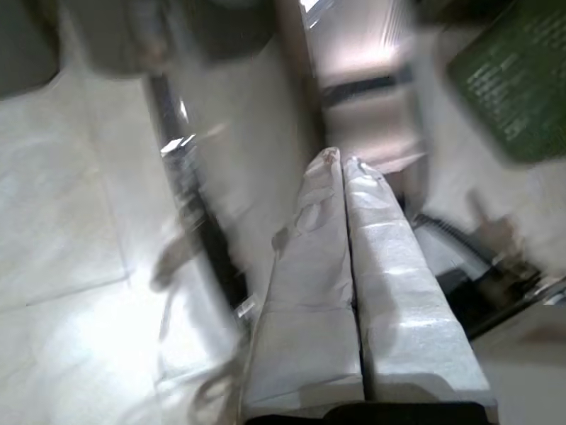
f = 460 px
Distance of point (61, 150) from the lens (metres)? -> 0.862
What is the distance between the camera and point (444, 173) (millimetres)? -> 1051
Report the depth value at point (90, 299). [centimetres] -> 85.7
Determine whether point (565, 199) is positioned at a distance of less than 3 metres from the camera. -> yes
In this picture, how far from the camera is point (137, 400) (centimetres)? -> 86.4
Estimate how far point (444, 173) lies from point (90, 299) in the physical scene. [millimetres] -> 788
